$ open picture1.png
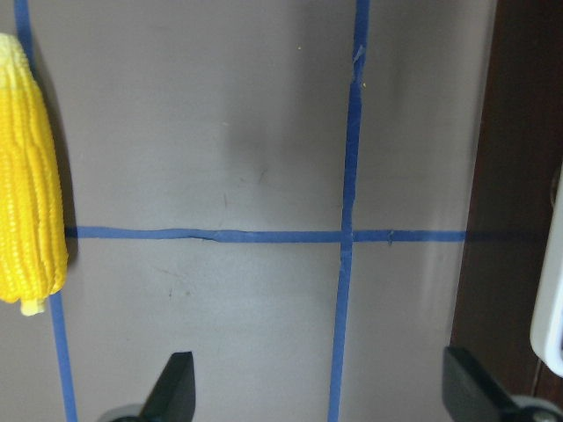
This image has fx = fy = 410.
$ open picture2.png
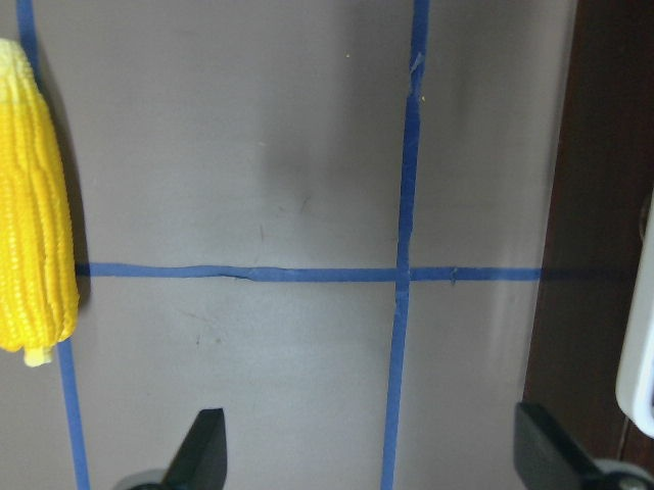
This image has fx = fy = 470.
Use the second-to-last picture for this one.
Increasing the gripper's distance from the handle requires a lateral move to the left.
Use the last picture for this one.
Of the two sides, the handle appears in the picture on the right.
